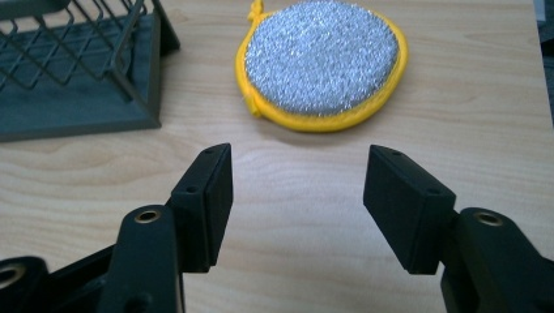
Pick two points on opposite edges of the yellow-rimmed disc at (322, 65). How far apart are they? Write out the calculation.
Real span ≈ 11.1 cm
Endpoints: (235, 65), (404, 65)
Span in pixels = 404 - 235 = 169 px
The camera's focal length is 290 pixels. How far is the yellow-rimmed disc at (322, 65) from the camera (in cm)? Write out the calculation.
Depth = focal length · real span / span in pixels = 290 · 11.1 / 169 = 19.0 cm
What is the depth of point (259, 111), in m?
0.188
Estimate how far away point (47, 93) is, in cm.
22.4
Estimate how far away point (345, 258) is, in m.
0.148
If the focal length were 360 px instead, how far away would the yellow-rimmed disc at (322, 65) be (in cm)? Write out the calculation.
Depth = focal length · real span / span in pixels = 360 · 11.1 / 169 = 23.6 cm
